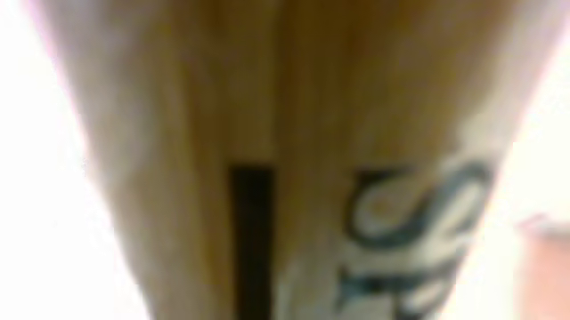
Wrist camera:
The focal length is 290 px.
Could you check if the surface at (16, 226) is closer to the camera than 9 cm?
[1] Yes
[2] No
2
How far away does the surface at (20, 230) sit from the point where this was shot?
[1] 22.3 cm
[2] 10.2 cm
[3] 2.1 cm
[4] 4.7 cm
1
In this picture, how far from the camera is the surface at (23, 289)?
[1] 22.3 cm
[2] 6.4 cm
[3] 3.5 cm
[4] 12.0 cm
1
What distance separates the surface at (18, 288) from the camera?
[1] 47.6 cm
[2] 219.5 cm
[3] 22.1 cm
[4] 102.2 cm
3
Find the distance between the surface at (23, 289) and the surface at (20, 230).
[1] 1.9 cm
[2] 4.6 cm
[3] 1.3 cm
[4] 3.0 cm
2
